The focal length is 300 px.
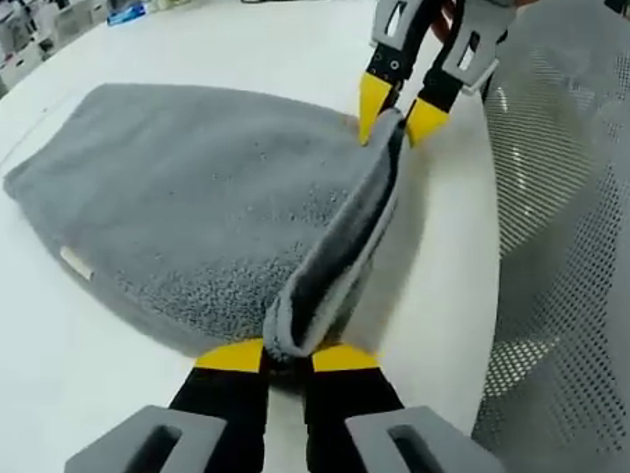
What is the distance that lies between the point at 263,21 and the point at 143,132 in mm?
331

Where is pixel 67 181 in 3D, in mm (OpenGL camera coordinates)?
(-207, 40, -180)

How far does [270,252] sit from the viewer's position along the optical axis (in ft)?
0.48

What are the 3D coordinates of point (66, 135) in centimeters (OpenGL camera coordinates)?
(-26.8, 10.1, -21.9)

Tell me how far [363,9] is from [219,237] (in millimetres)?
510

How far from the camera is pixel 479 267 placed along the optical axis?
15.0 cm

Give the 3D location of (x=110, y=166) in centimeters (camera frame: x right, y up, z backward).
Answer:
(-15.9, 5.1, -18.5)

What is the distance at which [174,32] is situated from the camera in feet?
1.34

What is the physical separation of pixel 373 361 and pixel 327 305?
0.04m

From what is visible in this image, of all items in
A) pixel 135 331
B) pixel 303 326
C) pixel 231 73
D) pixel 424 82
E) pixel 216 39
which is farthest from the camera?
pixel 216 39

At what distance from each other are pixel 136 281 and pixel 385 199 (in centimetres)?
14.0

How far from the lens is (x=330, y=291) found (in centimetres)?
12.5

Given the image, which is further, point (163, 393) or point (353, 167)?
point (353, 167)

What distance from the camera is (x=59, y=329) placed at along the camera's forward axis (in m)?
0.13

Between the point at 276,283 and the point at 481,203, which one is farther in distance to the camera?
the point at 481,203

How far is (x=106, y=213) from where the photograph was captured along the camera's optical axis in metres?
0.16

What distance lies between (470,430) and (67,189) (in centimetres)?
31.1

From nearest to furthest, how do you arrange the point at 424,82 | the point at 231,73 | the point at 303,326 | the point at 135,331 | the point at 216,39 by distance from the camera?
the point at 303,326, the point at 135,331, the point at 424,82, the point at 231,73, the point at 216,39

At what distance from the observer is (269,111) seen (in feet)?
0.68

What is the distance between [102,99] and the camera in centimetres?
24.6

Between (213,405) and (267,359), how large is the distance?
0.03 metres

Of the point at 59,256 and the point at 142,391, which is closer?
the point at 142,391

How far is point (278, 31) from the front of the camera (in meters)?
0.35
